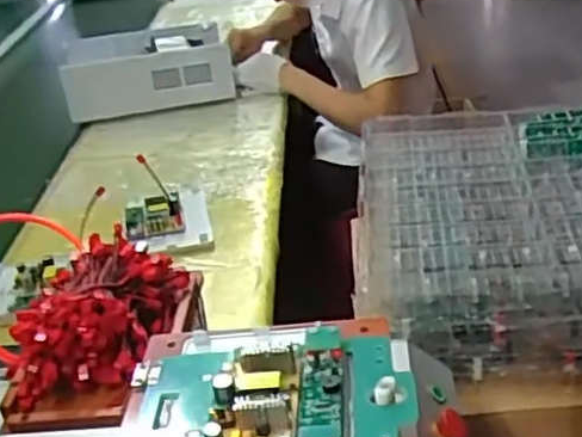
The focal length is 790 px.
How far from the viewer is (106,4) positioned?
2.20 meters

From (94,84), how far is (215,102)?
240 mm

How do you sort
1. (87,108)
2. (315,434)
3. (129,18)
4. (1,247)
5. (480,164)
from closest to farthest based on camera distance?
(315,434)
(480,164)
(1,247)
(87,108)
(129,18)

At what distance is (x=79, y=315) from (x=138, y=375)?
0.306 feet

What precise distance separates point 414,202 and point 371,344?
32.5cm

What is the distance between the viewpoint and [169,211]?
122.2 centimetres

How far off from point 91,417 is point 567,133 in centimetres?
64.5

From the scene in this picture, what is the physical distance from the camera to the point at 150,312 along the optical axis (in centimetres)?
74.3

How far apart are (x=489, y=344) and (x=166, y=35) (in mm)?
1130

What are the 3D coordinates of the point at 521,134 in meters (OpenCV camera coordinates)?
(0.286, -0.104, 0.975)

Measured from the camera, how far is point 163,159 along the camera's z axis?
4.693 ft

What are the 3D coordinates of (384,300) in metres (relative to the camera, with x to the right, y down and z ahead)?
(0.091, 0.079, 0.762)

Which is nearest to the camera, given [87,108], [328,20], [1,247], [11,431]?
[11,431]

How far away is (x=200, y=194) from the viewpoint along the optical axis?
4.211 feet

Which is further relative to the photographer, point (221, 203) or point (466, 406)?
point (221, 203)

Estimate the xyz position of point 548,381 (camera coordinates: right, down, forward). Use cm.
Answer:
(26.0, 16.4, 78.7)

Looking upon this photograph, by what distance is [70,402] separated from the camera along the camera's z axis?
667 millimetres

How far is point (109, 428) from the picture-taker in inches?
24.35

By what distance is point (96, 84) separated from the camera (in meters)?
1.51

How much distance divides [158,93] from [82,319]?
95.8cm

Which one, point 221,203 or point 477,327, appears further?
point 221,203

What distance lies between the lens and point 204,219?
1203 millimetres

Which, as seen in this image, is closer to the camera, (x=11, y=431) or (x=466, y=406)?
(x=11, y=431)
